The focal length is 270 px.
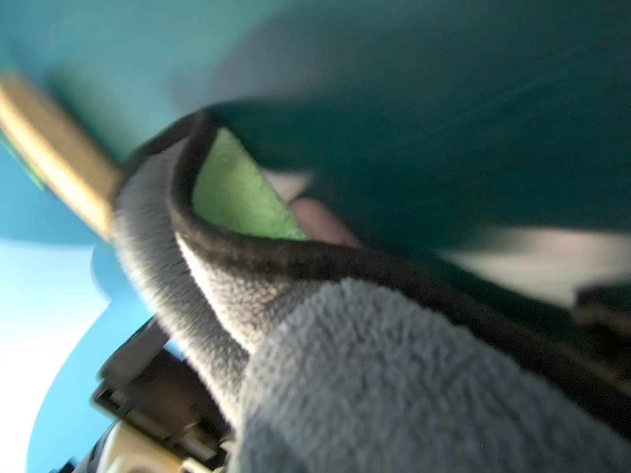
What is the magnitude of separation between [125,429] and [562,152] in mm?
247

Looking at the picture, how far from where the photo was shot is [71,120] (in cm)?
21.7

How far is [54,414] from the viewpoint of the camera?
0.589 m

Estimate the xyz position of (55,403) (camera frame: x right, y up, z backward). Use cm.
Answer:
(-55.0, -33.0, -58.8)

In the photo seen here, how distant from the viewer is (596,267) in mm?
64

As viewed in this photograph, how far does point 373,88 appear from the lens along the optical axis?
0.203 feet

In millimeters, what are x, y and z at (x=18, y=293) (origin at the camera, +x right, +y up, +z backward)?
(-574, -102, -538)

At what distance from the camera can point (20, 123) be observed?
0.202m

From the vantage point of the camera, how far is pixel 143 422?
17.6 centimetres

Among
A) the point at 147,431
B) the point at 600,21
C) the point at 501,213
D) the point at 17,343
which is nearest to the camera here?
the point at 600,21

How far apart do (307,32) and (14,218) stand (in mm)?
732

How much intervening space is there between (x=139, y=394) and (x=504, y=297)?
0.688 ft

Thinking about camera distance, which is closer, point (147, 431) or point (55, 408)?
point (147, 431)

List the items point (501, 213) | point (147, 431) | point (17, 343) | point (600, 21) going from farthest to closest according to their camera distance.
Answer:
point (17, 343), point (147, 431), point (501, 213), point (600, 21)

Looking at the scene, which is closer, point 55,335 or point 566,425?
point 566,425

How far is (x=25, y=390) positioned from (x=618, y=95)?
871 millimetres

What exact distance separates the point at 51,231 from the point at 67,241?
3.0 centimetres

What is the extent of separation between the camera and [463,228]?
0.079 meters

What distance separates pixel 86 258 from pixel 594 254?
78.1 cm

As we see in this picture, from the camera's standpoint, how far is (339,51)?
6.0 cm

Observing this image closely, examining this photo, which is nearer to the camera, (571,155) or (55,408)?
(571,155)

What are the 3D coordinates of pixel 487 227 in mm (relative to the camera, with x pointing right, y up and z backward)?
(50, 2, -74)

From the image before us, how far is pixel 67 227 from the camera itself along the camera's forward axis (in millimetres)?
573
